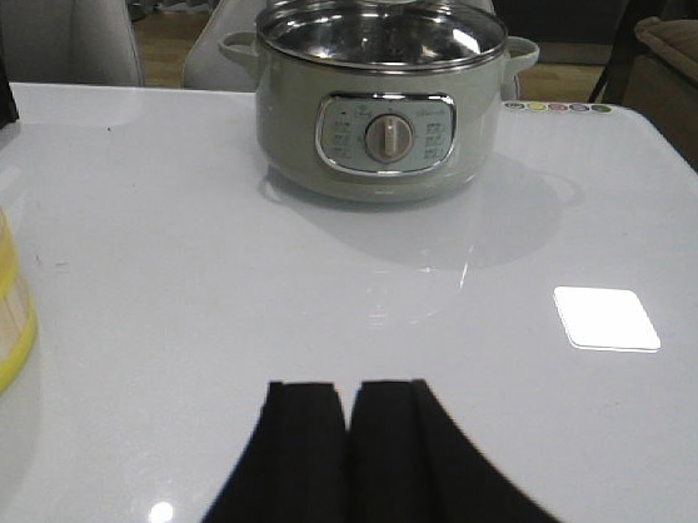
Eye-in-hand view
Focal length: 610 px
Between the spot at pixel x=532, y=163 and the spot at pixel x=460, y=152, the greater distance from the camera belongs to the spot at pixel x=532, y=163.
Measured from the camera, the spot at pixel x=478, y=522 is 73 mm away.
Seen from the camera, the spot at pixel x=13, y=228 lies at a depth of 552 mm.
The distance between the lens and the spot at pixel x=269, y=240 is 550 mm.
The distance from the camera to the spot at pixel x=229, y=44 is 610 mm.
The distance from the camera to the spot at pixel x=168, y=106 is 787 mm.
